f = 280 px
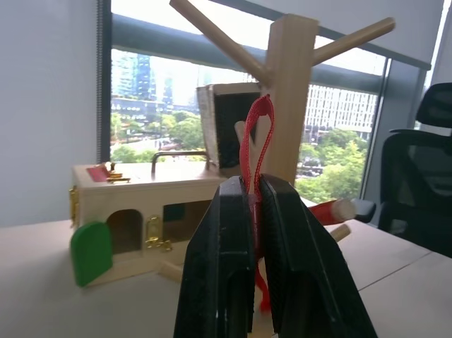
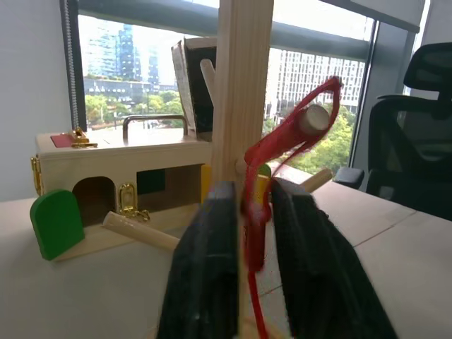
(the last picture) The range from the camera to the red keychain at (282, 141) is 10.0 centimetres.
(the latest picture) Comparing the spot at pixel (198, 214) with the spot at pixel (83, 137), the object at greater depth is the spot at pixel (83, 137).
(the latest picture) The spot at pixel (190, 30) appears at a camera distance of 85.1 centimetres.
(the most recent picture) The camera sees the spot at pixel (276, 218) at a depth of 8.5 centimetres.
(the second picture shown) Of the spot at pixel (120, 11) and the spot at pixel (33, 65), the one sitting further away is the spot at pixel (120, 11).
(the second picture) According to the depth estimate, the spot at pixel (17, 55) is 55.8 centimetres from the camera.
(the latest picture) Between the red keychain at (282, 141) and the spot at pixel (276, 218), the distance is 2.9 centimetres.
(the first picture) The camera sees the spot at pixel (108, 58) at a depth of 69.2 centimetres.
